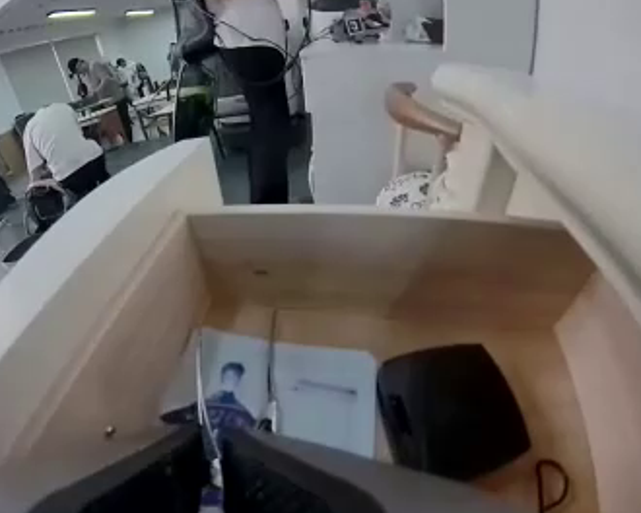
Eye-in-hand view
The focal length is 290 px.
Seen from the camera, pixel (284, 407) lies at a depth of 14cm.
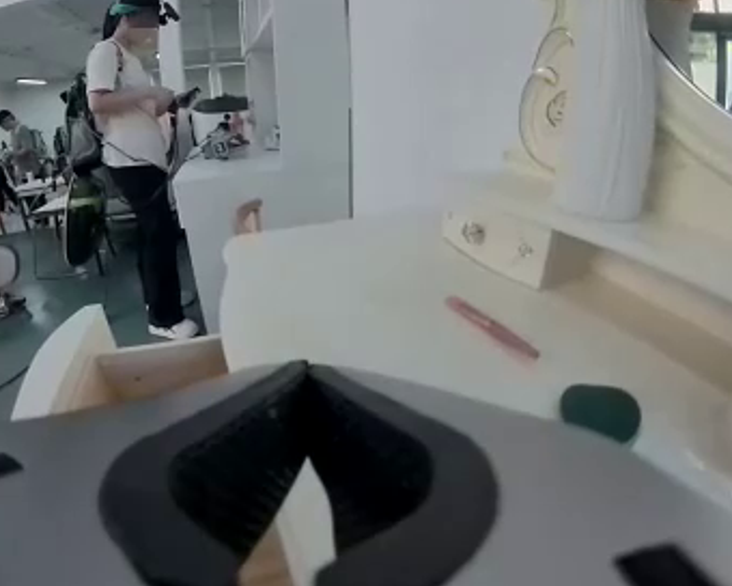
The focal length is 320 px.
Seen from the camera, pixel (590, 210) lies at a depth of 27cm.
